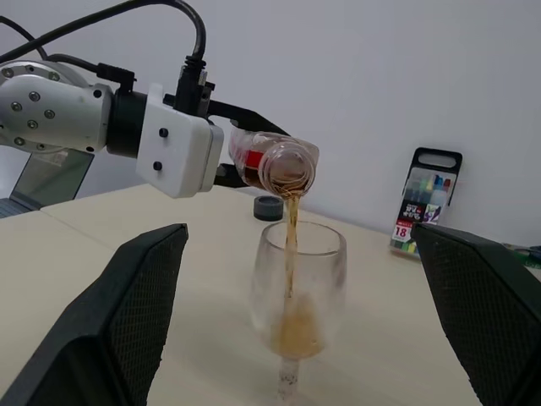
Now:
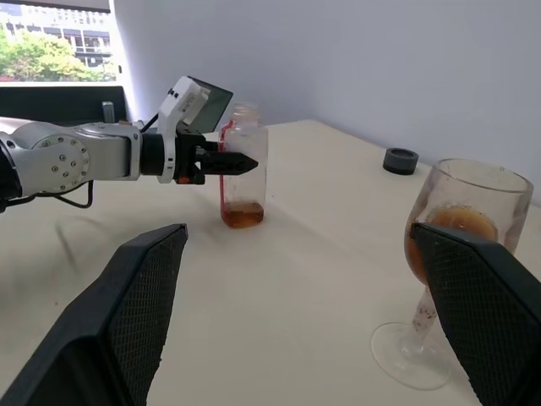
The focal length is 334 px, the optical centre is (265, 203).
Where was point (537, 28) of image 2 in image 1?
[352, 88]
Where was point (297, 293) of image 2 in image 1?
[161, 385]
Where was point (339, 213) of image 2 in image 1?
[209, 275]
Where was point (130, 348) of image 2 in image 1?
on the gripper
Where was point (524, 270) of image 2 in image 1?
on the gripper
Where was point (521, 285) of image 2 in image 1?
on the gripper
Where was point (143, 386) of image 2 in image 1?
on the gripper
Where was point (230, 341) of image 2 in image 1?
out of view
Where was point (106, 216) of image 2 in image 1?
out of view
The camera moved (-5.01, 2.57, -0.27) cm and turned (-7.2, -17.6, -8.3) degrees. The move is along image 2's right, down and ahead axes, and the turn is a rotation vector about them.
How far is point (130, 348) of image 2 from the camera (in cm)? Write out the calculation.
Same point in image 1: it moves with the camera, so can't triangulate
Estimated depth ≈ 6.5 cm
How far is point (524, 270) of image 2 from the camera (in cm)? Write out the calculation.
Same point in image 1: it moves with the camera, so can't triangulate
Estimated depth ≈ 6.9 cm
